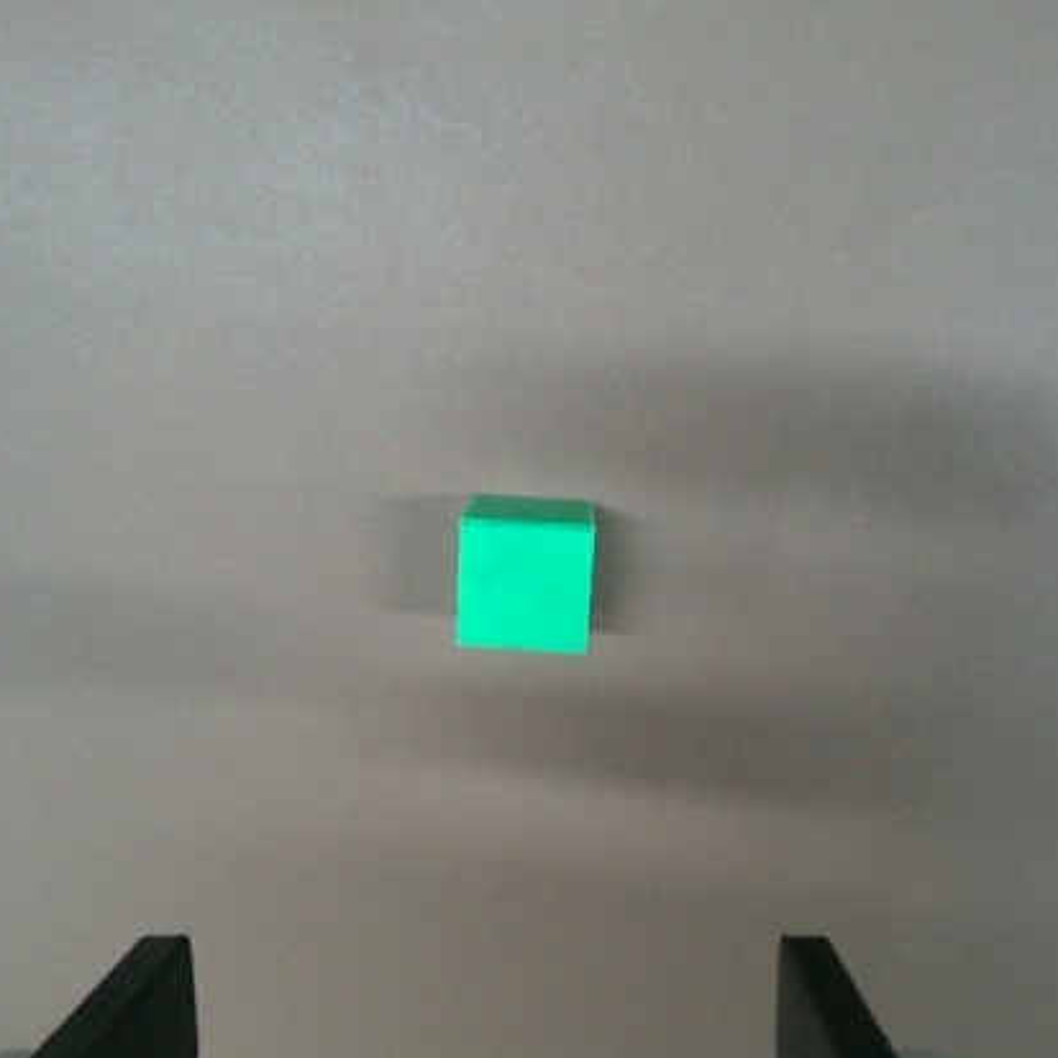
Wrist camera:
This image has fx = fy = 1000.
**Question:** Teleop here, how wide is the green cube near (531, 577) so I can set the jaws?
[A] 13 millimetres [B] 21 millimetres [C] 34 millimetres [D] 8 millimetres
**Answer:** [C] 34 millimetres

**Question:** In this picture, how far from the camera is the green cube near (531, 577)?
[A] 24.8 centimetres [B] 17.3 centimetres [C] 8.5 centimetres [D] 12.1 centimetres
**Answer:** [A] 24.8 centimetres

